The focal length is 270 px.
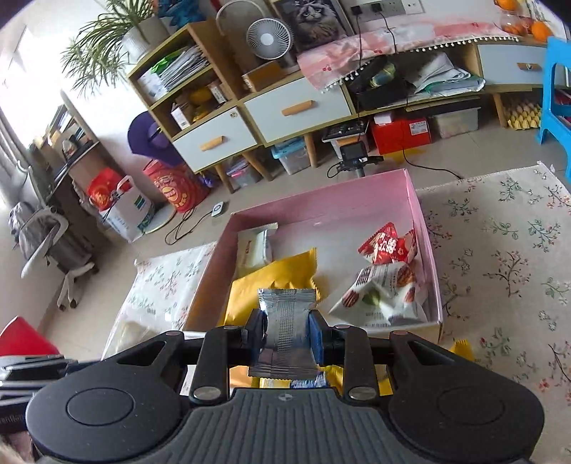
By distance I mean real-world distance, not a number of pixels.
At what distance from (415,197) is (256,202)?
949mm

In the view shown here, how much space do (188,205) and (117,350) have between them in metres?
1.130

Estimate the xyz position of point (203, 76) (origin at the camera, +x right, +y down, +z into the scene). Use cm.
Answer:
(-37.6, -79.1, 96.3)

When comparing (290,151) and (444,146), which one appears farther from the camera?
(290,151)

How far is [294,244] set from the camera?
34.3cm

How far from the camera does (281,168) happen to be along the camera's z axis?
1.212 meters

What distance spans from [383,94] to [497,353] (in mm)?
894

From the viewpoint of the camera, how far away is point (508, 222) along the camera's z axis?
21.7 centimetres

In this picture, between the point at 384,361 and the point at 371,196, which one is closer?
the point at 384,361

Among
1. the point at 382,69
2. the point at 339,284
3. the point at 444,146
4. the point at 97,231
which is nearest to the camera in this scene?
the point at 339,284

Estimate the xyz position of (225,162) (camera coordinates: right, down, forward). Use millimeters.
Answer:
(-296, -433, 1199)

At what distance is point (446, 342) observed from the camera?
184 millimetres

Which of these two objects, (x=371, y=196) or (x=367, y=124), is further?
(x=367, y=124)

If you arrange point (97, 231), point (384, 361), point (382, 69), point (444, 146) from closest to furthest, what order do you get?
point (384, 361), point (382, 69), point (444, 146), point (97, 231)

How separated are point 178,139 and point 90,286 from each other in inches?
52.96

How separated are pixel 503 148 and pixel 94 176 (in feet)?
7.477

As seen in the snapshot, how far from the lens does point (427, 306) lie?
0.189m

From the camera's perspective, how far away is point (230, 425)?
0.046 meters

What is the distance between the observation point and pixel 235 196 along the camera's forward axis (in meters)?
1.252

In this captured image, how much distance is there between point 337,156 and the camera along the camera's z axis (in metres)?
1.072

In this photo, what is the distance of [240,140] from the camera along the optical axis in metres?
1.012

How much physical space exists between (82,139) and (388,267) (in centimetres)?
214.3

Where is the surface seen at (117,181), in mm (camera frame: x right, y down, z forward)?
(-1061, -446, 1379)
